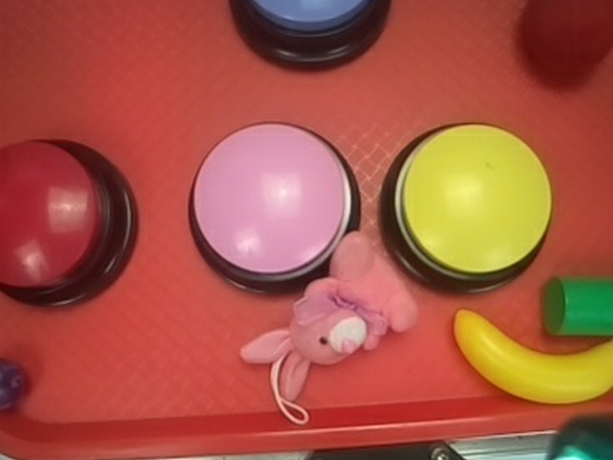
Question: Depth to the spot at [479, 299], please. Round it. Reply in plain English.
Answer: Roughly 0.28 m.

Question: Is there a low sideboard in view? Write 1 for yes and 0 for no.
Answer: 0

Question: Can you estimate how far the spot at [10, 444] is from the red tray at [142, 45]? Round it. Reply in plain English.
Answer: Approximately 0.22 m.

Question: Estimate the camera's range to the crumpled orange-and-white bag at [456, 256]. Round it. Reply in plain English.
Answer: I don't see a crumpled orange-and-white bag.

